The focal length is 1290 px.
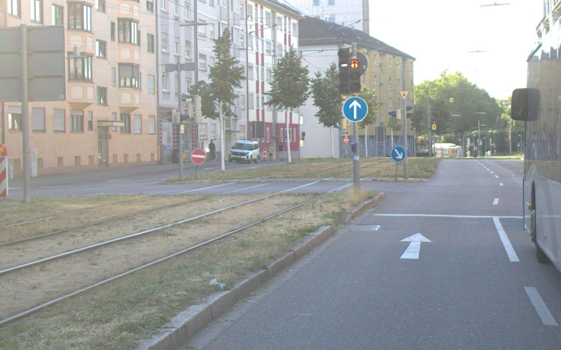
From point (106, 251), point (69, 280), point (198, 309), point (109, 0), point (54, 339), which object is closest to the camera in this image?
point (54, 339)

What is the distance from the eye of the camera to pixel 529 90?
1876 centimetres

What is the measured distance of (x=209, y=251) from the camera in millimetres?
17094

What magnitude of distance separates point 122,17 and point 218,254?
6400cm

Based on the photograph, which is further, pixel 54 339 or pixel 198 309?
pixel 198 309

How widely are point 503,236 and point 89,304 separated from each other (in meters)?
11.1

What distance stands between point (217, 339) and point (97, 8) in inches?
2480

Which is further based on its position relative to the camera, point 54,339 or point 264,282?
point 264,282

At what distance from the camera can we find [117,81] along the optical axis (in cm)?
7743

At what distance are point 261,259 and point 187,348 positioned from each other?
5697 millimetres

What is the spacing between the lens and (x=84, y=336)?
9.38m

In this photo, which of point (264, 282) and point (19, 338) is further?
point (264, 282)

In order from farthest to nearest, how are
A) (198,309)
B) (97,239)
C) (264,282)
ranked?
(97,239) > (264,282) > (198,309)

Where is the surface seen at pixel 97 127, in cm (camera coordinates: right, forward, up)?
(-1039, 7365, 272)

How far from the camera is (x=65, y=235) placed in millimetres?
21032

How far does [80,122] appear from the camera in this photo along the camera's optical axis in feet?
231

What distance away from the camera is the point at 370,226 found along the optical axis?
78.2 feet

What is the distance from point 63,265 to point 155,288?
3459mm

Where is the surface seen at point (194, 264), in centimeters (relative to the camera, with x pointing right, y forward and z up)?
(-101, 1520, -104)

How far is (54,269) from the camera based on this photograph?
15.0 meters

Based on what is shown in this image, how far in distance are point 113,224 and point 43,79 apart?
8692 mm

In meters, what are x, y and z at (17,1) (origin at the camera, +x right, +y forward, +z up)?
(-12.07, 59.46, 7.94)

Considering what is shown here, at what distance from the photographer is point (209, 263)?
14612mm
